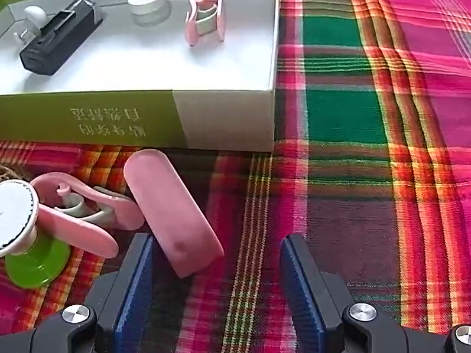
[request] Moving the pink clip toward the pink case at (x=174, y=221): is that a move to the left or to the right in this view?
[reply] right
[request] What horizontal direction, left or right, takes the checked cloth at (x=454, y=170) to the pink case at (x=174, y=221) in this picture?
[reply] left
[request] Would a 4.3cm gap between the fingers be too small for the pink case at (x=174, y=221)?
[reply] no
